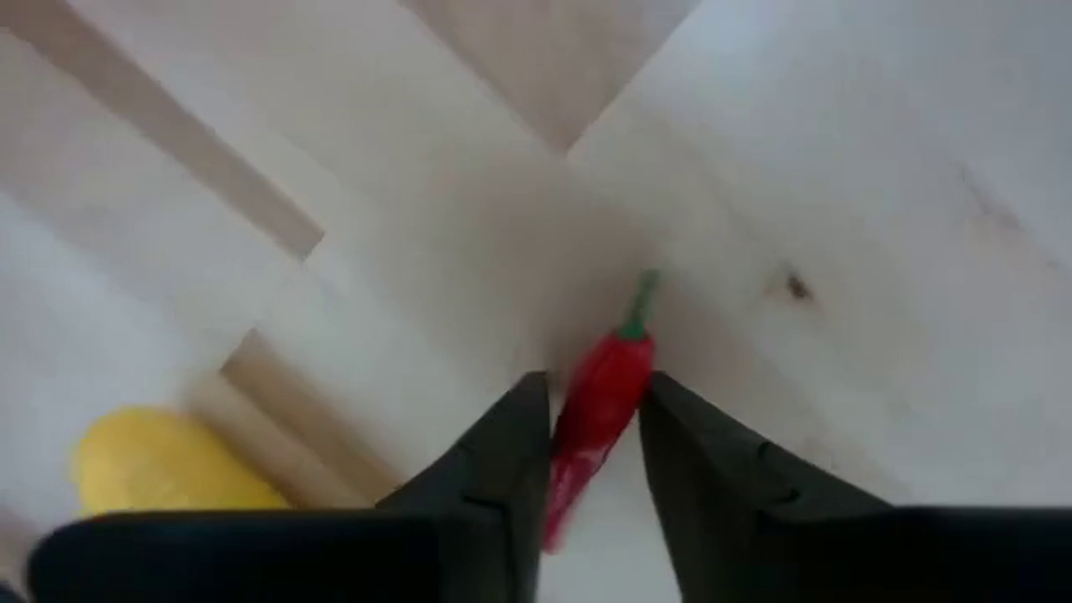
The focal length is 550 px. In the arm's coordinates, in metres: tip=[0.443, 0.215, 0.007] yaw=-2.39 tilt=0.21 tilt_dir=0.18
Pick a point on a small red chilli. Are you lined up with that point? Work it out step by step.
Small red chilli: pixel (598, 402)
Going straight down, the gripper lands at: (595, 397)
Gap right in the picture ≈ 0.001 m
Gap up in the picture ≈ 0.004 m
Picture right, in the arm's axes = (cos(yaw), sin(yaw)) = (cos(-2.39), sin(-2.39)) = (-0.731, -0.683)
Picture up, in the arm's axes = (-sin(yaw), cos(yaw)) = (0.683, -0.731)
Move = gap right × picture right + gap up × picture up = 0.001 × (-0.731, -0.683) + 0.004 × (0.683, -0.731) = (0.002, -0.004) m
New position = tip + move = (0.443, 0.215) + (0.002, -0.004) = (0.445, 0.211) m
Distance to move = √(0.002² + (-0.004)²) = 0.004 m
Lined up (within 0.02 m)? 0.004 < 0.02, so yes
